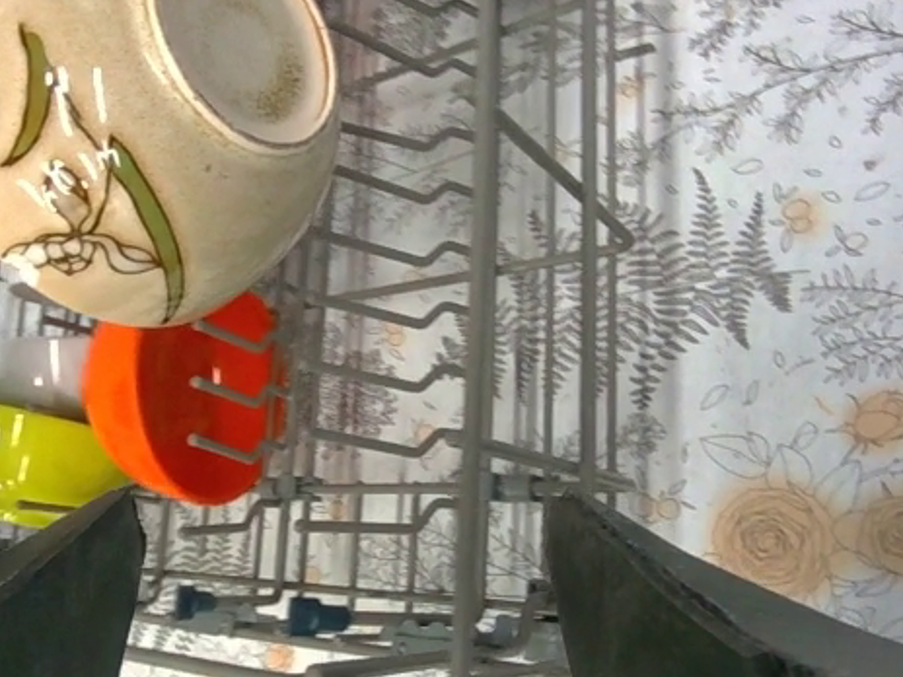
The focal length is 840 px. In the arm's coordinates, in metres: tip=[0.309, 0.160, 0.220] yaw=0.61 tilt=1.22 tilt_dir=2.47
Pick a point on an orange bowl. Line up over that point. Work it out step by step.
Orange bowl: at (152, 411)
Where the gripper would land: (701, 561)
Gap right in the picture ≈ -0.174 m
Gap up in the picture ≈ 0.062 m
Picture right, in the arm's axes = (cos(yaw), sin(yaw)) = (cos(0.61), sin(0.61)) = (0.820, 0.573)
Picture up, in the arm's axes = (-sin(yaw), cos(yaw)) = (-0.573, 0.820)
Move = gap right × picture right + gap up × picture up = -0.174 × (0.820, 0.573) + 0.062 × (-0.573, 0.820) = (-0.178, -0.049) m
Target = tip + move = (0.309, 0.160) + (-0.178, -0.049) = (0.131, 0.111) m
Length of the move = √((-0.178)² + (-0.049)²) = 0.185 m
Lined up before the move (within 0.02 m)? 0.185 ≥ 0.02, so no
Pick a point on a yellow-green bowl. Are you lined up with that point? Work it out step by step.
Yellow-green bowl: at (20, 465)
Where the gripper would land: (701, 561)
Gap right in the picture ≈ -0.265 m
Gap up in the picture ≈ 0.049 m
Picture right, in the arm's axes = (cos(yaw), sin(yaw)) = (cos(0.61), sin(0.61)) = (0.820, 0.573)
Picture up, in the arm's axes = (-sin(yaw), cos(yaw)) = (-0.573, 0.820)
Move = gap right × picture right + gap up × picture up = -0.265 × (0.820, 0.573) + 0.049 × (-0.573, 0.820) = (-0.245, -0.112) m
Target = tip + move = (0.309, 0.160) + (-0.245, -0.112) = (0.064, 0.048) m
Length of the move = √((-0.245)² + (-0.112)²) = 0.269 m
Lined up (within 0.02 m)? 0.269 ≥ 0.02, so no
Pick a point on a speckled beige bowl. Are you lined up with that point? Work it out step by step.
Speckled beige bowl: at (135, 43)
Where the gripper would land: (701, 561)
Gap right in the picture ≈ -0.043 m
Gap up in the picture ≈ 0.104 m
Picture right, in the arm's axes = (cos(yaw), sin(yaw)) = (cos(0.61), sin(0.61)) = (0.820, 0.573)
Picture up, in the arm's axes = (-sin(yaw), cos(yaw)) = (-0.573, 0.820)
Move = gap right × picture right + gap up × picture up = -0.043 × (0.820, 0.573) + 0.104 × (-0.573, 0.820) = (-0.095, 0.061) m
Target = tip + move = (0.309, 0.160) + (-0.095, 0.061) = (0.214, 0.221) m
Length of the move = √((-0.095)² + 0.061²) = 0.113 m
Lined up (within 0.02 m)? 0.113 ≥ 0.02, so no
